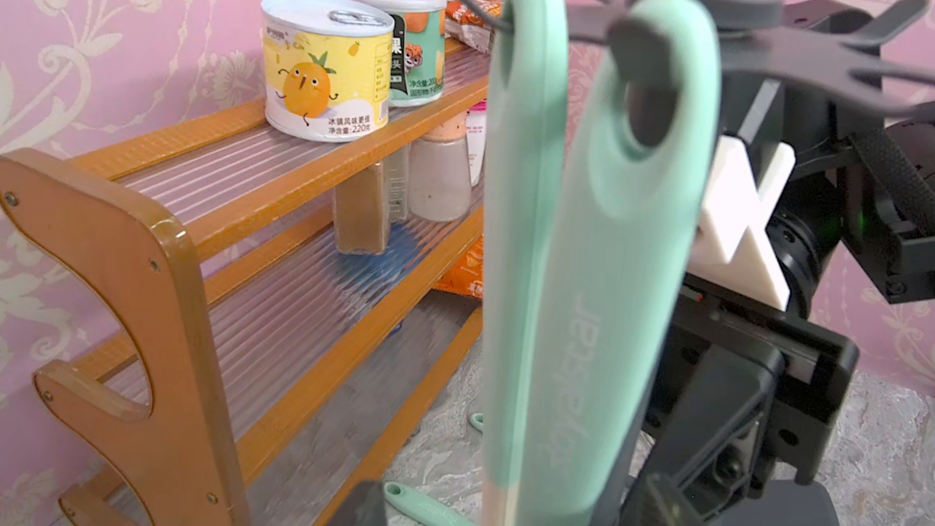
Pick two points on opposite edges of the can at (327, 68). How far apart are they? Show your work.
Real span: about 6.8 cm
Edges: (265, 68), (389, 68)
Span in the image = 389 - 265 = 124 px
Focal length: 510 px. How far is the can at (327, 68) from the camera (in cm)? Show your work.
Distance = focal length * real span / span in the image = 510 * 6.8 / 124 = 28.0 cm
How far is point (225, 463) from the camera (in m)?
0.243
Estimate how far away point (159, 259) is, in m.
0.190
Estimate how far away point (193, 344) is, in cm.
20.8
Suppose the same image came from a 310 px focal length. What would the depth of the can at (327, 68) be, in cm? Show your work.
Distance = focal length * real span / span in the image = 310 * 6.8 / 124 = 17.0 cm
